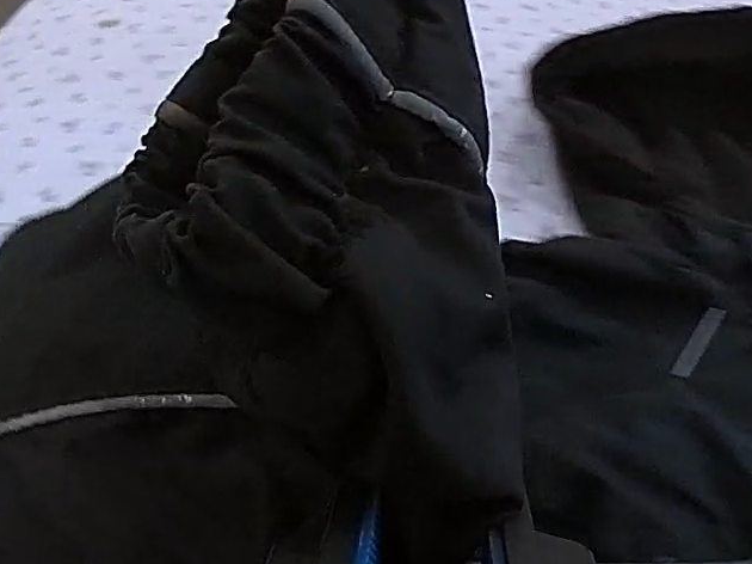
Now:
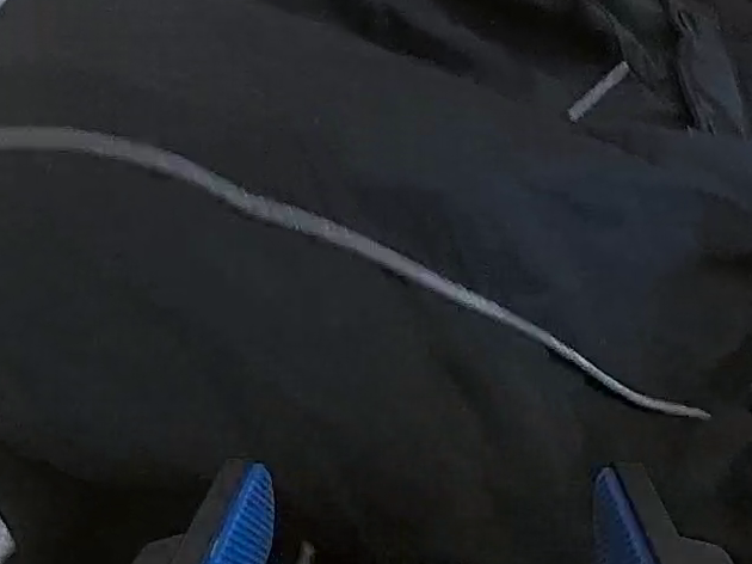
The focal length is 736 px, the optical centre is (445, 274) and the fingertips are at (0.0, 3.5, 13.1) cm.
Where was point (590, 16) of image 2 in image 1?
[685, 277]
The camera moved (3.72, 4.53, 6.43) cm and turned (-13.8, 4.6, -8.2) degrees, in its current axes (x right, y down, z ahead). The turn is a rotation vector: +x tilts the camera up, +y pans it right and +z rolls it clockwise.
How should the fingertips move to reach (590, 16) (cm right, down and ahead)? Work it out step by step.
In image 1: (685, 277)
Lens distortion: too large to triangulate
Depth ≈ 33.4 cm
Right of the camera ≈ 7.0 cm
Down from the camera ≈ -12.4 cm
Offset = (right, down, depth) − fingertips = (7.0, -12.4, 33.4) − (0.0, 3.5, 13.1) = (7.0, -15.9, 20.3) cm
Would closing now pinch that exact spot? no
